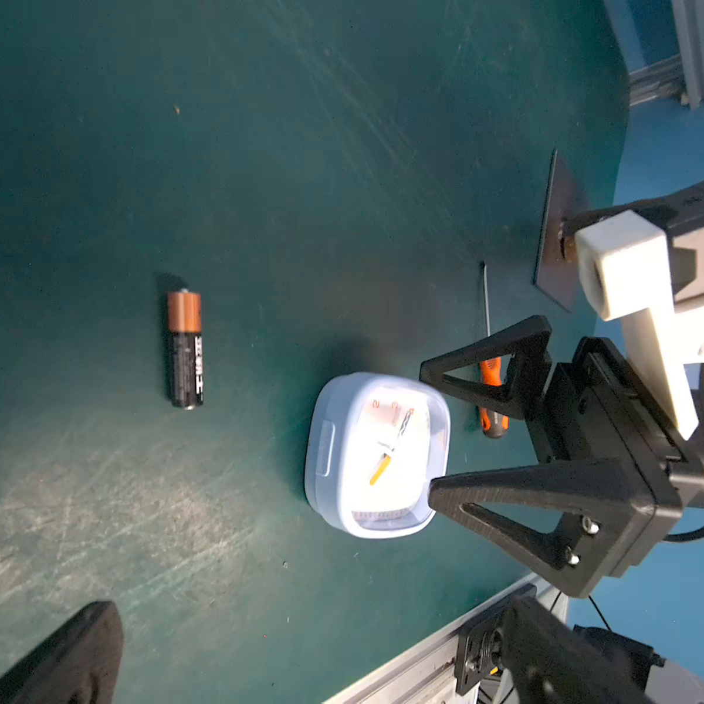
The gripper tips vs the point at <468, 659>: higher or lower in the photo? Higher
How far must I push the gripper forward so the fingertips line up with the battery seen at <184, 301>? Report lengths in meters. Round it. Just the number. 0.11
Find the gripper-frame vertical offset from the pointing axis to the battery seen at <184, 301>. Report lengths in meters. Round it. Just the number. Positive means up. 0.04
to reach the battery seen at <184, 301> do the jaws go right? Nope
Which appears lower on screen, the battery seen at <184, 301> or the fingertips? The fingertips
